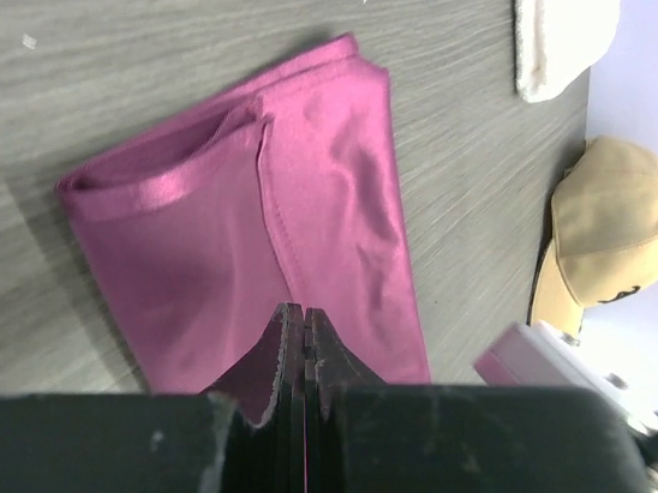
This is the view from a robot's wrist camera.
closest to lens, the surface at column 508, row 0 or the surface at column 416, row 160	The surface at column 416, row 160.
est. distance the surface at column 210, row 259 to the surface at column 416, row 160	16cm.
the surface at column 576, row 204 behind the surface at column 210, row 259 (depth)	32cm.
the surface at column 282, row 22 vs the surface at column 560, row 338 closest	The surface at column 560, row 338.
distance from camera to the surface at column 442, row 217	32cm.
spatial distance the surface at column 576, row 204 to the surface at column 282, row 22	40cm.
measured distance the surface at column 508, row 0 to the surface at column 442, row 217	17cm.
